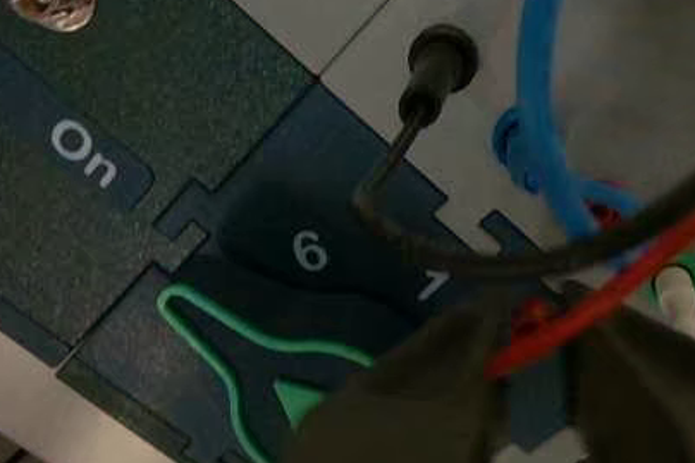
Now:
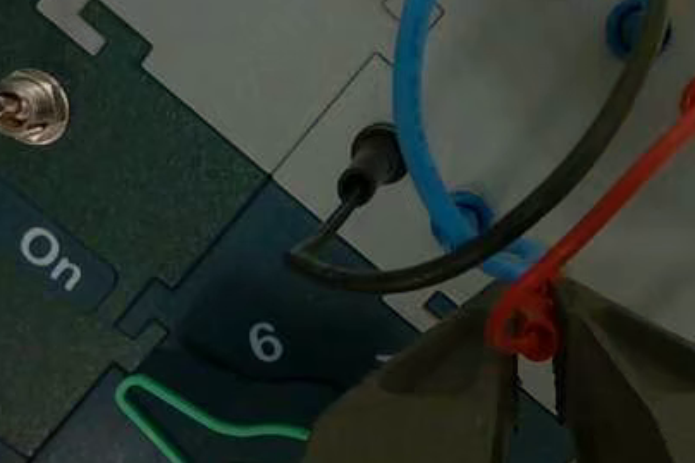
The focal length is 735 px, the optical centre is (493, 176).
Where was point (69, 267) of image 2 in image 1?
[103, 163]
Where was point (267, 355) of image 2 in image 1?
[311, 264]
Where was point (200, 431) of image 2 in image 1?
[244, 343]
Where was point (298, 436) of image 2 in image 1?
[343, 354]
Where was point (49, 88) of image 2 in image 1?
out of view
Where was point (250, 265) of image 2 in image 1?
[294, 172]
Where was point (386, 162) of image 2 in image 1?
[450, 70]
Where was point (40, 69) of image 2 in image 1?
out of view
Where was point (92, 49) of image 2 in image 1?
out of view
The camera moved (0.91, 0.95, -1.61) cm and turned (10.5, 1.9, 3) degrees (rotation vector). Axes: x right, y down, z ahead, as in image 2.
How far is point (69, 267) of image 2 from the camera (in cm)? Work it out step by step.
Match in image 1: (103, 163)
Lens distortion: small
Corrected for the turn = (103, 163) rotated by (-10.5, -1.9, -3) degrees = (68, 322)
Shift in y = 322 - 267 = 55 px
Pixels from centre = 322 - 176 = 146 px
Depth = (focal length * move down - pixels from centre * move ahead) / shift = (735 * 0.95 - 146 * (-1.61)) / 55 = (698.25 - (-235.06)) / 55 = 933.31 / 55 = 17.0 cm
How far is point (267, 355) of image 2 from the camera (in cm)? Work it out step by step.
Match in image 1: (311, 264)
Lens distortion: small
Corrected for the turn = (311, 264) rotated by (-10.5, -1.9, -3) degrees = (285, 417)
Shift in y = 417 - 355 = 62 px
Pixels from centre = 417 - 176 = 241 px
Depth = (focal length * move down - pixels from centre * move ahead) / shift = (735 * 0.95 - 241 * (-1.61)) / 62 = (698.25 - (-388.01)) / 62 = 1086.26 / 62 = 17.5 cm
